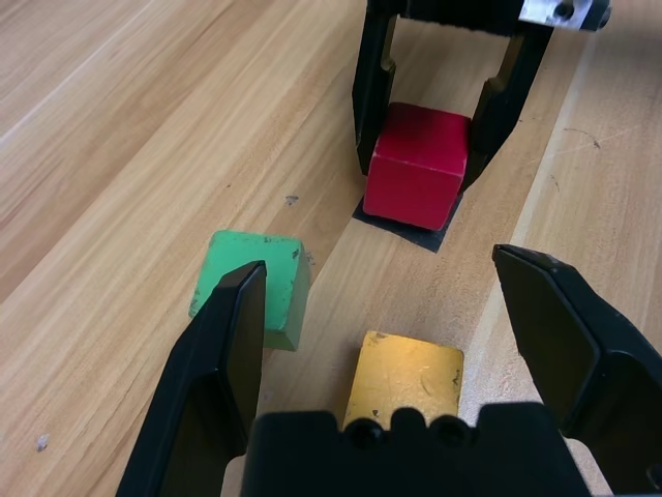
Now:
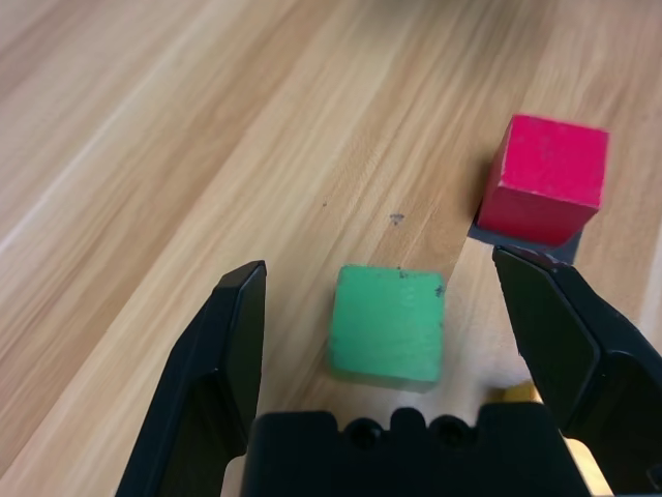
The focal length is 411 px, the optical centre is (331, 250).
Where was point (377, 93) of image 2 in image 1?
[290, 90]
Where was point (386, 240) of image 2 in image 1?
[279, 218]
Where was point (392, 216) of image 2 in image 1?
[288, 198]
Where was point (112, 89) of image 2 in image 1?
[48, 73]
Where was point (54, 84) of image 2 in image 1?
out of view
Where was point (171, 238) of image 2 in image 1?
[85, 209]
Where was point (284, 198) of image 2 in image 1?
[194, 178]
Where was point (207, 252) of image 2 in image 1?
[117, 222]
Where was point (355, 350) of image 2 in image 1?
hidden
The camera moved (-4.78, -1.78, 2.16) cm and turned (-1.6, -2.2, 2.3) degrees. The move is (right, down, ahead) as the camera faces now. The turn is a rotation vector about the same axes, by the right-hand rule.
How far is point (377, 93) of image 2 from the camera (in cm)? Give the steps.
Same point in image 1: (290, 90)
Lens distortion: small
With the camera's turn undone = (290, 90) rotated by (1.6, 2.2, -2.3) degrees = (299, 79)
Disparity in x = 299 - 377 = -78 px
Pixels from centre = 299 - 331 = -32 px
Depth = (focal length × move right - pixels from centre × move ahead) / disparity = (411 × (-4.78) - (-32) × 2.16) / (-78) = (-1964.58 - (-69.12)) / (-78) = -1895.46 / (-78) = 24.3 cm
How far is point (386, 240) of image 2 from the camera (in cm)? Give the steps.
Same point in image 1: (279, 218)
Lens distortion: small
With the camera's turn undone = (279, 218) rotated by (1.6, 2.2, -2.3) degrees = (293, 208)
Disparity in x = 293 - 386 = -93 px
Pixels from centre = 293 - 331 = -38 px
Depth = (focal length × move right - pixels from centre × move ahead) / disparity = (411 × (-4.78) - (-38) × 2.16) / (-93) = (-1964.58 - (-82.08)) / (-93) = -1882.5 / (-93) = 20.2 cm
